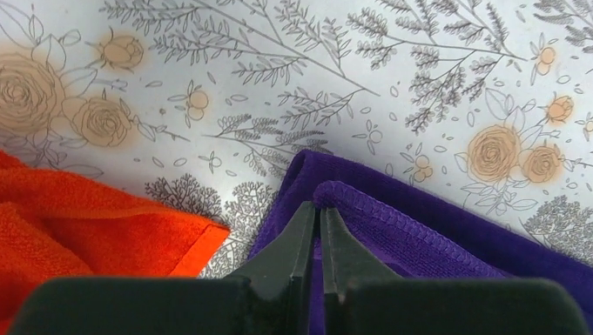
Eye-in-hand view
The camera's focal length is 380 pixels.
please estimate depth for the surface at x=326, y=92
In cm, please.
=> 22 centimeters.
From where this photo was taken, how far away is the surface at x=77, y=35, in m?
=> 0.20 meters.
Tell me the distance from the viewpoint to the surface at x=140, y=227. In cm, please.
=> 22 centimeters.
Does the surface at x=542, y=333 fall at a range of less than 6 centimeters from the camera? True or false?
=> True.
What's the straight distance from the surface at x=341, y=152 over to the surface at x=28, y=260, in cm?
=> 16 centimeters.
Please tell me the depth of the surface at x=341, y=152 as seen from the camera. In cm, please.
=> 23 centimeters.
